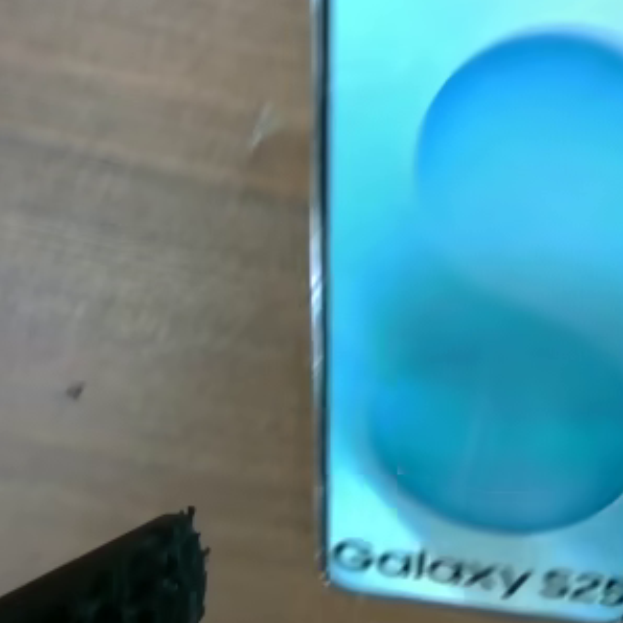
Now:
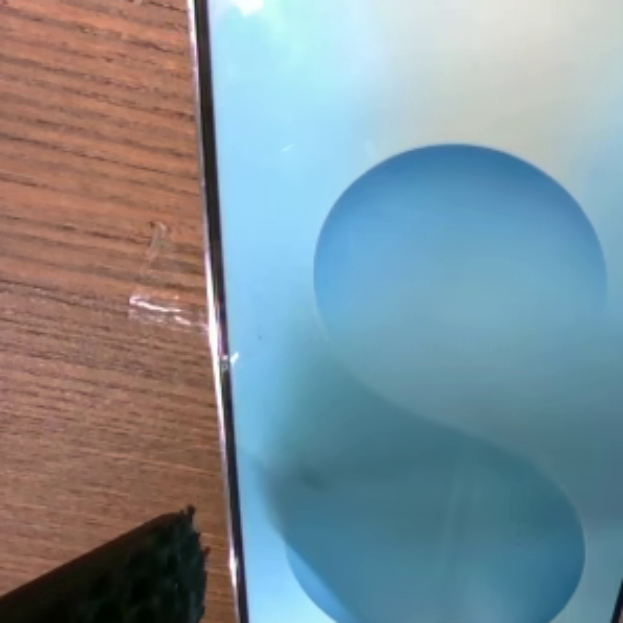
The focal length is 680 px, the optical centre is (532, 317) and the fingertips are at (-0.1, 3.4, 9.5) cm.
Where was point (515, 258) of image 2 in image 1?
[608, 146]
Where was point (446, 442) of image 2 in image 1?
[525, 331]
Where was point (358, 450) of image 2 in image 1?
[443, 335]
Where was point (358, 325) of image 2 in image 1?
[453, 211]
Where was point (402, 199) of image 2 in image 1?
[506, 84]
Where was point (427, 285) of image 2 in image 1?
[522, 172]
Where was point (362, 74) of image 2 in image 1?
out of view
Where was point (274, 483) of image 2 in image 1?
[362, 366]
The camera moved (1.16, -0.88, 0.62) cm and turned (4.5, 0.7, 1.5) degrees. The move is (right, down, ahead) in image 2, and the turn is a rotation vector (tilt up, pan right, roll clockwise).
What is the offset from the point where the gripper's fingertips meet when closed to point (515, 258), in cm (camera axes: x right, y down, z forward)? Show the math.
Match in image 1: (608, 146)
Lens distortion: small
Corrected for the turn = (608, 146) rotated by (-4.5, -0.7, -1.5) degrees = (595, 200)
Parallax in x = 595 - 515 = 80 px
Pixels from centre = 595 - 532 = 63 px
Depth = (focal length * move right - pixels from centre * move ahead) / parallax = (680 * 1.16 - 63 * 0.62) / 80 = (788.8 - 39.06) / 80 = 749.74 / 80 = 9.4 cm
Right of the camera = (x - centre x) * depth / focal length = (515 - 532) * 9.4 / 680 = -0.2 cm
Down from the camera = (y - centre y) * depth / focal length = (258 - 317) * 9.4 / 680 = -0.8 cm
Offset = (right, down, depth) - fingertips = (-0.2, -0.8, 9.4) - (-0.1, 3.4, 9.5) = (-0.1, -4.2, -0.1) cm
Between the fingers? no
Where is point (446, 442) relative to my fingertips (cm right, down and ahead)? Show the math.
Match in image 1: (525, 331)
Lens distortion: small
Corrected for the turn = (525, 331) rotated by (-4.5, -0.7, -1.5) degrees = (518, 385)
Parallax in x = 518 - 446 = 72 px
Pixels from centre = 518 - 532 = -14 px
Depth = (focal length * move right - pixels from centre * move ahead) / parallax = (680 * 1.16 - (-14) * 0.62) / 72 = (788.8 - (-8.68)) / 72 = 797.48 / 72 = 11.1 cm
Right of the camera = (x - centre x) * depth / focal length = (446 - 532) * 11.1 / 680 = -1.4 cm
Down from the camera = (y - centre y) * depth / focal length = (442 - 317) * 11.1 / 680 = 2.0 cm
Offset = (right, down, depth) - fingertips = (-1.4, 2.0, 11.1) - (-0.1, 3.4, 9.5) = (-1.3, -1.4, 1.6) cm
Between the fingers? no
